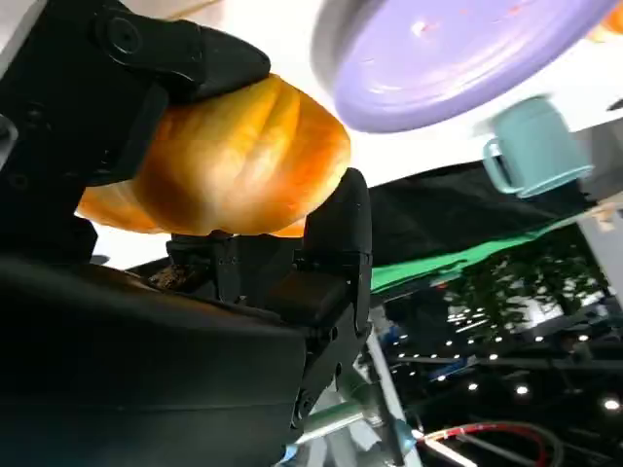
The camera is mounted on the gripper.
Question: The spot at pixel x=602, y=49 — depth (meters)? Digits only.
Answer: 0.359

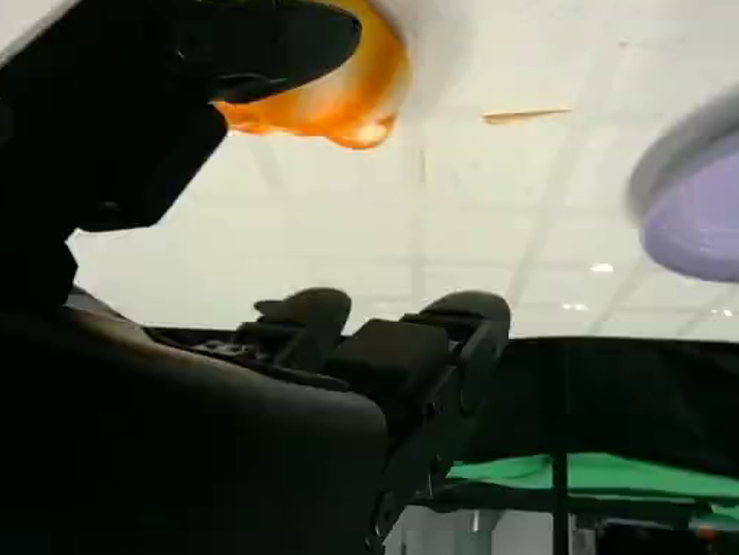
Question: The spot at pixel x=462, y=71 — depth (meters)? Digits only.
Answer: 0.258

